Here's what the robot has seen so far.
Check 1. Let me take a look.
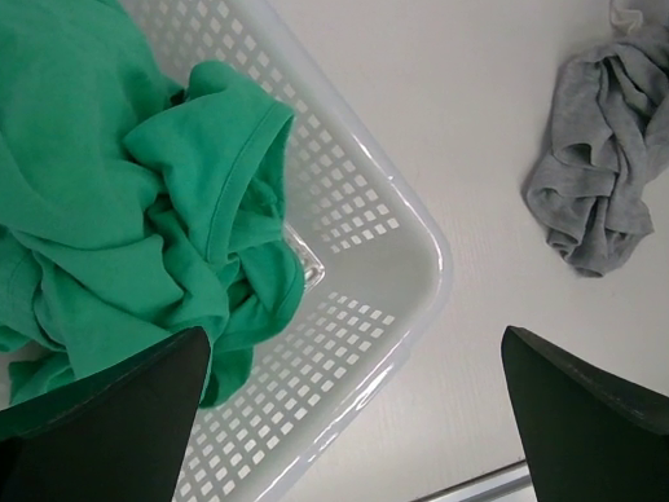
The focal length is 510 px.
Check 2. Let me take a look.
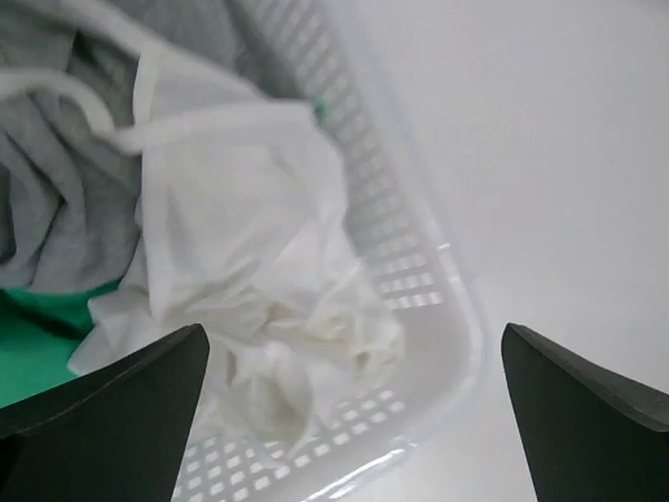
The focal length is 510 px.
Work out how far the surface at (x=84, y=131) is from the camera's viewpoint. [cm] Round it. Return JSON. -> {"estimate_cm": 18}
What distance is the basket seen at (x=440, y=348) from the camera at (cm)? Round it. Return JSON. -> {"estimate_cm": 25}
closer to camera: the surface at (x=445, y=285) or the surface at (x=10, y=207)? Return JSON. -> {"estimate": "surface at (x=10, y=207)"}
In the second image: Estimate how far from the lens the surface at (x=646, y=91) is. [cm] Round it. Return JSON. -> {"estimate_cm": 39}
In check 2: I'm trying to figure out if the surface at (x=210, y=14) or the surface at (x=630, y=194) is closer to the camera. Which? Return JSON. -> {"estimate": "surface at (x=210, y=14)"}
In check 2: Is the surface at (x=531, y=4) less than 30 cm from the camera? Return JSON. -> {"estimate": false}
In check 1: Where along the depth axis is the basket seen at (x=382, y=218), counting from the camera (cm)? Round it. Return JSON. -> {"estimate_cm": 30}
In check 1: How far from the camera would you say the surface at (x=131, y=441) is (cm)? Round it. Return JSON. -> {"estimate_cm": 10}
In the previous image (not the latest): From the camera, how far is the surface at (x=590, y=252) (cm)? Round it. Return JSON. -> {"estimate_cm": 44}
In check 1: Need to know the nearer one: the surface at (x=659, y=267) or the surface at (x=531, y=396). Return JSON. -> {"estimate": "surface at (x=531, y=396)"}
